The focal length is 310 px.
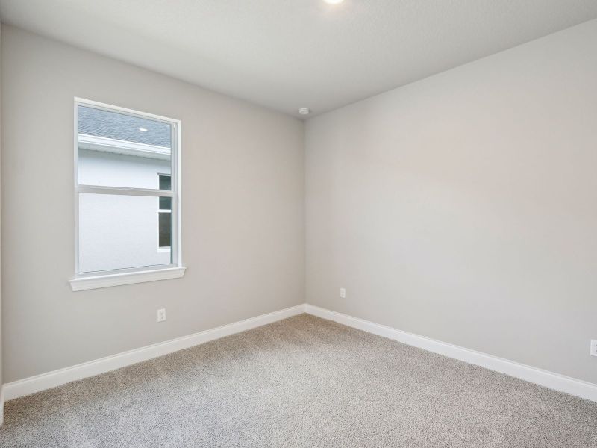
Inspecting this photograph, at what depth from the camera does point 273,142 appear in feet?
12.3

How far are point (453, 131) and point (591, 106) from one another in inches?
35.1

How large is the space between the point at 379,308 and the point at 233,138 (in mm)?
2421

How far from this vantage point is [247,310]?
3.52 metres

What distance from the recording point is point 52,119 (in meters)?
2.28

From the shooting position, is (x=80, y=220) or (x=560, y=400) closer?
(x=560, y=400)

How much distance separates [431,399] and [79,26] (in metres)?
3.52

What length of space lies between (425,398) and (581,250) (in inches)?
58.4

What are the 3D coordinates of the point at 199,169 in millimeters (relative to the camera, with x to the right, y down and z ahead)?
(-989, -549, 3084)

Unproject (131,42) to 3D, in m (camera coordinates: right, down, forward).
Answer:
(-1.25, -1.36, 2.31)

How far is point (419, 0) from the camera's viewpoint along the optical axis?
1866 millimetres

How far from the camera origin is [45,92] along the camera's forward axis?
225 centimetres

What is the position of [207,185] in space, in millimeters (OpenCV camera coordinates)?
(-928, -393, 3154)

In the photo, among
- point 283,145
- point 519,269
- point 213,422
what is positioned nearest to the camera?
point 213,422

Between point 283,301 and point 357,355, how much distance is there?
1.32 m

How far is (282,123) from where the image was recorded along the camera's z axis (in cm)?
385

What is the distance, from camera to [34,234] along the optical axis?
221cm

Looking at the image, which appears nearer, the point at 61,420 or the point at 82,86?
the point at 61,420

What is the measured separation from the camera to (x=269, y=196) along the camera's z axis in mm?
3713

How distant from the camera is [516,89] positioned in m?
2.38

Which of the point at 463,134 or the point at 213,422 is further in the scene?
the point at 463,134

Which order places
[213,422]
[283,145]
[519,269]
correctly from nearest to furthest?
[213,422], [519,269], [283,145]

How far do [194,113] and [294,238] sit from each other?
1.87 m
